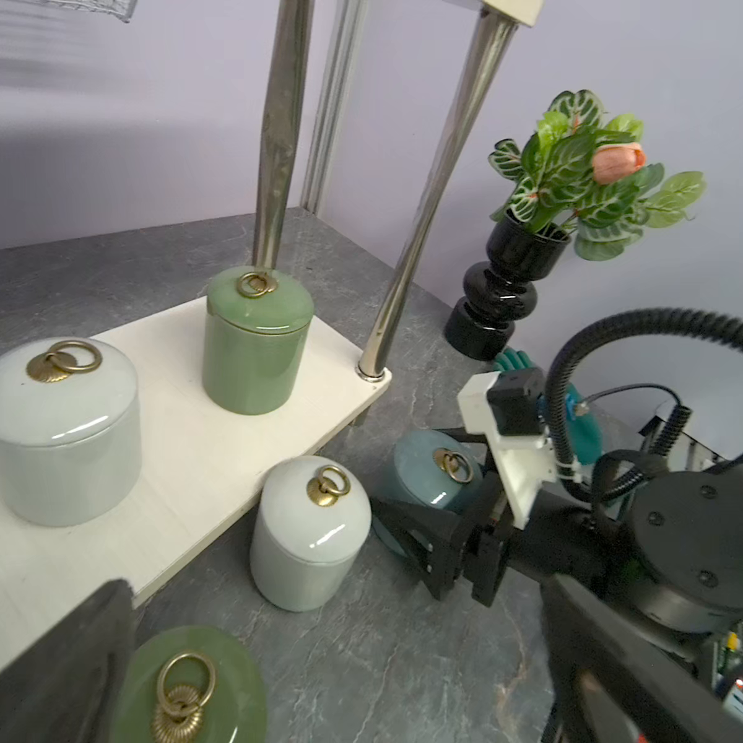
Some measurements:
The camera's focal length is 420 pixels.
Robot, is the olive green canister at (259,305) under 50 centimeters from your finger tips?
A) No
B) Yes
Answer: B
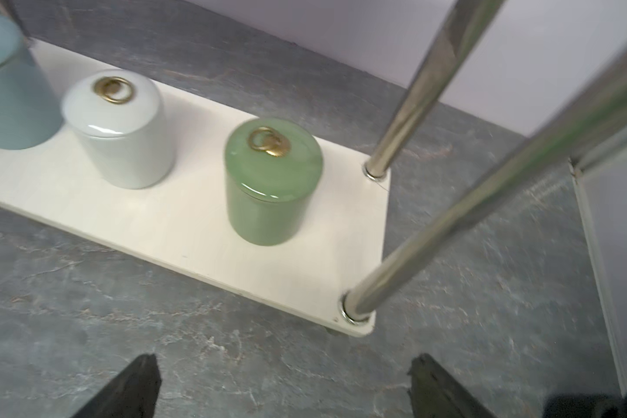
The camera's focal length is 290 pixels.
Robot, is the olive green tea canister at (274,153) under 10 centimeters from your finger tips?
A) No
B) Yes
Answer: A
